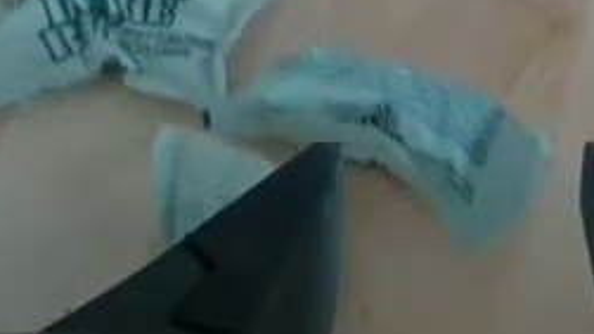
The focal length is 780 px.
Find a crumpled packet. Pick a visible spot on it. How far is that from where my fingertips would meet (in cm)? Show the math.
Where the fingertips would meet: pixel (482, 185), depth ≈ 10.9 cm
Crumpled packet: pixel (389, 124), depth ≈ 12.1 cm
Forward = object depth − fingertip depth = 12.1 − 10.9 = 1.2 cm
Right of the fingertips ≈ -1.3 cm
Down from the fingertips ≈ -0.8 cm
Straight-line distance = √(forward² + right² + down²) = √(1.2² + (-1.3)² + (-0.8)²) = 1.9 cm
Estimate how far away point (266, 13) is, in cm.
13.9
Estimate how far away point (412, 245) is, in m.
0.12
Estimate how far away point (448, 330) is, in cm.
11.9
